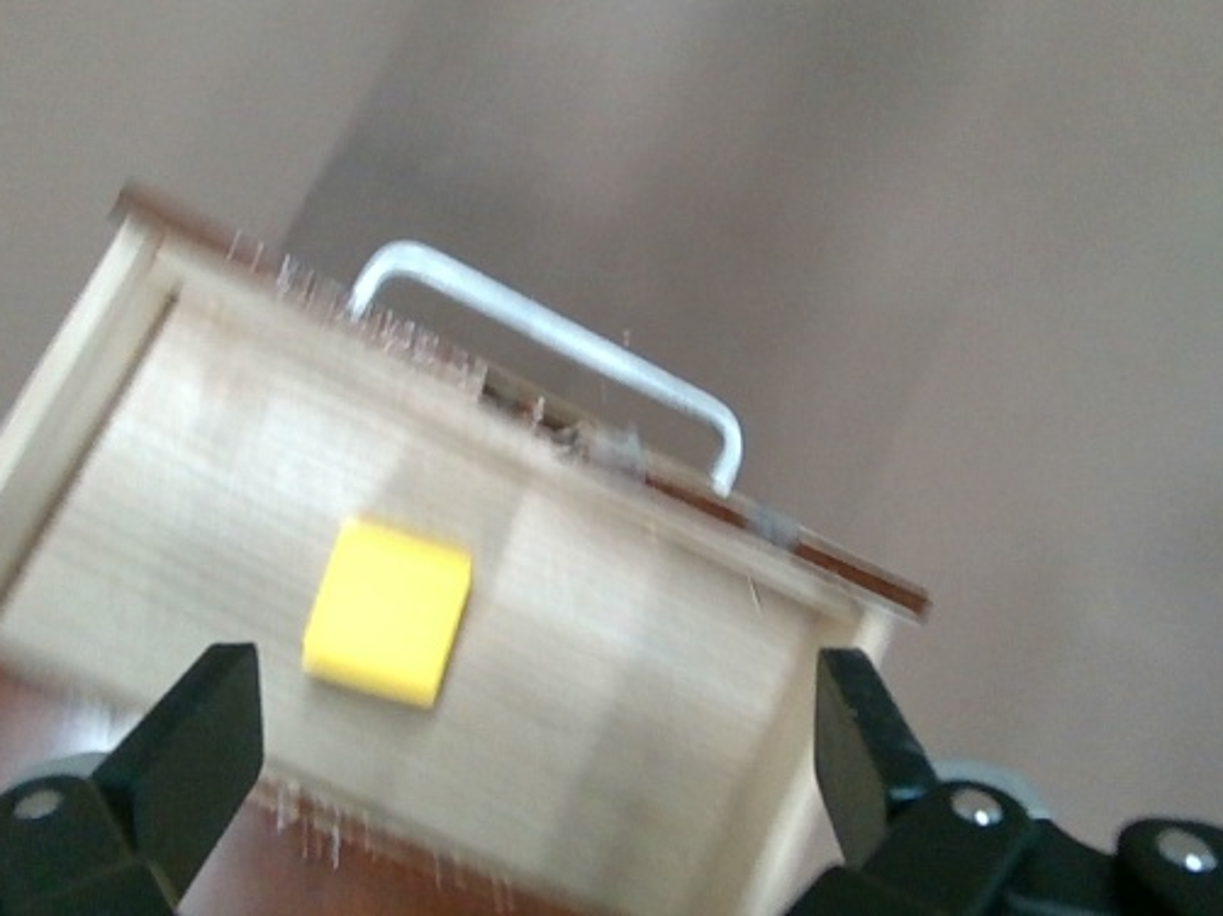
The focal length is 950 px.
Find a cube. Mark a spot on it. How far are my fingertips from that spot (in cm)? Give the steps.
Where the fingertips would meet: pixel (538, 698), depth ≈ 16.4 cm
Cube: pixel (388, 612), depth ≈ 34.1 cm
Ahead = object depth - fingertip depth = 34.1 - 16.4 = 17.7 cm
Right of the fingertips ≈ -6.5 cm
Down from the fingertips ≈ 3.6 cm
Total distance = √(ahead² + right² + down²) = √(17.7² + (-6.5)² + 3.6²) = 19.2 cm
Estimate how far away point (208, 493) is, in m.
0.35
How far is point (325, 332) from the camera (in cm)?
35.5
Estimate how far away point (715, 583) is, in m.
0.38
